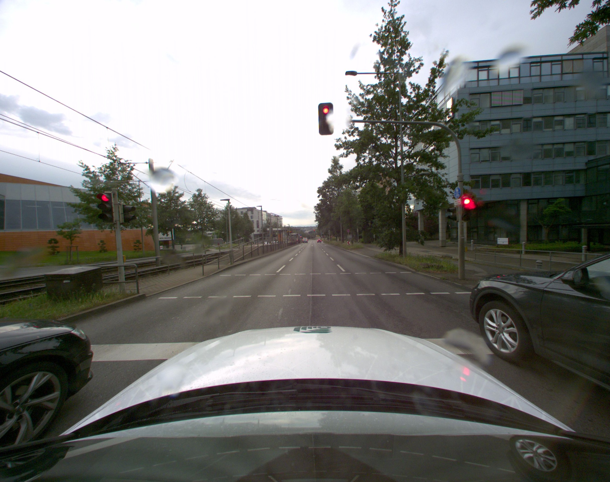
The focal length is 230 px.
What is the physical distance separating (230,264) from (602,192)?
41.9 metres

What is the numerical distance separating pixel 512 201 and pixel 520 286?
41.5 m

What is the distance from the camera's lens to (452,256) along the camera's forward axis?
20695mm

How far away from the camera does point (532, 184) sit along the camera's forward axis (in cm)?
2884

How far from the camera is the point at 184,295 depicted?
6732 millimetres

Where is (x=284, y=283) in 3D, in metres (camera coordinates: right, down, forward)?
(-0.89, 1.56, 8.29)

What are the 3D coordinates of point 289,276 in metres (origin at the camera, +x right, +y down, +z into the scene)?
(-0.85, 1.57, 9.91)

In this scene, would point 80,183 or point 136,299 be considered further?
point 80,183

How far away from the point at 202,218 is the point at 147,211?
53.2ft

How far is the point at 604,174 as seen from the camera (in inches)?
1135

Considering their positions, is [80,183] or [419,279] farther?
[80,183]

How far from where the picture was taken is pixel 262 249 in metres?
24.5

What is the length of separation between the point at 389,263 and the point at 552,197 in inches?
1212

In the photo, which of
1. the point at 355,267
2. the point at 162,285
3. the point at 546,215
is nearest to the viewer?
the point at 162,285

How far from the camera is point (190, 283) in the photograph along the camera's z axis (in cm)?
860

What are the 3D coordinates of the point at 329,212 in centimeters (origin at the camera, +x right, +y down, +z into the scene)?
(384, -511, 4410)

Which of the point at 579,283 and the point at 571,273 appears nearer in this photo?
the point at 579,283

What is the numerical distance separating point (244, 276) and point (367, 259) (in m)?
9.92

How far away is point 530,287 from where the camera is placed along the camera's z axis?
2550mm

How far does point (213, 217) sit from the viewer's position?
2053 inches

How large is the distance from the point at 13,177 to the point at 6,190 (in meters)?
20.0

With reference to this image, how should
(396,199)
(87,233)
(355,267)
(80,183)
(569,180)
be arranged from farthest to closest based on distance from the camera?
1. (87,233)
2. (569,180)
3. (80,183)
4. (396,199)
5. (355,267)

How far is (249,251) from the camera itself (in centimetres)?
2040
